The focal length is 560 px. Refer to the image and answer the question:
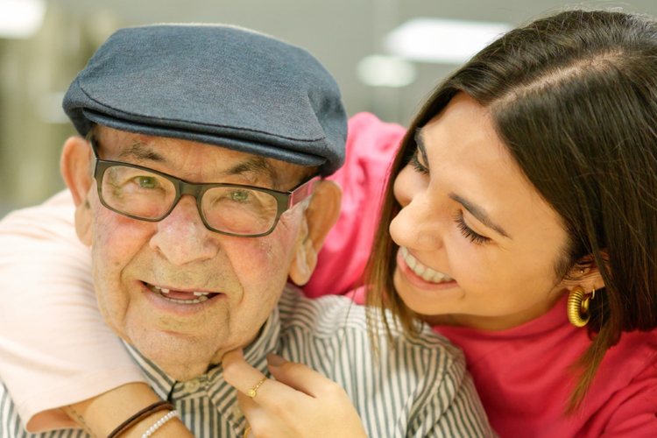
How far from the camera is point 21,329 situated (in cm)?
126

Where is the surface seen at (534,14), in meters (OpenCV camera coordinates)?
(0.49, -0.49, 1.35)

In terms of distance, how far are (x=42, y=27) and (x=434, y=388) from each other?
11.4 feet

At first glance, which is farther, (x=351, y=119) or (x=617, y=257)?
(x=351, y=119)

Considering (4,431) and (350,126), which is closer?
(4,431)

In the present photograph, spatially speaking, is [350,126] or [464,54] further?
[464,54]

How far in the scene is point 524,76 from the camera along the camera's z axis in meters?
1.13

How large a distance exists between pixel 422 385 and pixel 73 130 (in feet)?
10.1

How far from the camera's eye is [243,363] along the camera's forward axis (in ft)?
4.00

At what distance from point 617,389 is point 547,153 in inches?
27.0

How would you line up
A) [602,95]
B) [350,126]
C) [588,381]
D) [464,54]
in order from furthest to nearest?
[464,54], [350,126], [588,381], [602,95]

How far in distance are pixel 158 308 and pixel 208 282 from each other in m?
0.12

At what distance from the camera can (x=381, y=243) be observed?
4.85 ft

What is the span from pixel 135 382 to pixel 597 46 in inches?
47.2

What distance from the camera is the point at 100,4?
11.6 ft

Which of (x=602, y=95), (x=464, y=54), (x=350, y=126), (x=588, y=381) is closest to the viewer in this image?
(x=602, y=95)

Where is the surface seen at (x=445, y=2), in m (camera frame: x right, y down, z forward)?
(0.65, -1.20, 3.11)

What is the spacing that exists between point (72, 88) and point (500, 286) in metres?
0.98

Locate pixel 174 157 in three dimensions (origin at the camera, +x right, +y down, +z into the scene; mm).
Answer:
(-291, -117, 1064)

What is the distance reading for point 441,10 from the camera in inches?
124

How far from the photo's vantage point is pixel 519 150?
1.08m

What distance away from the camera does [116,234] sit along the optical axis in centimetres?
110

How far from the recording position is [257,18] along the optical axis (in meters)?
3.45
